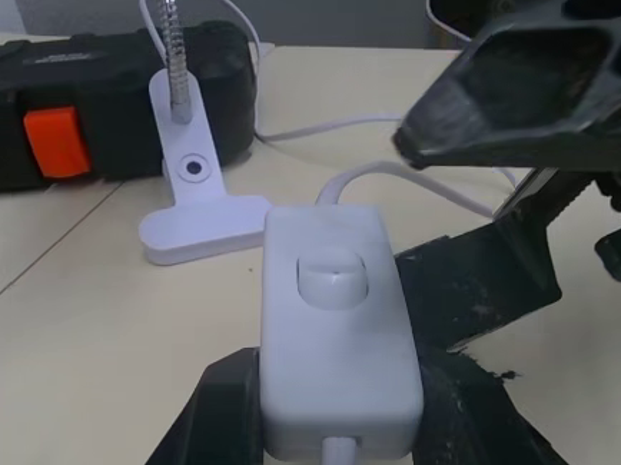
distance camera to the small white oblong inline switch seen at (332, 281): 4 inches
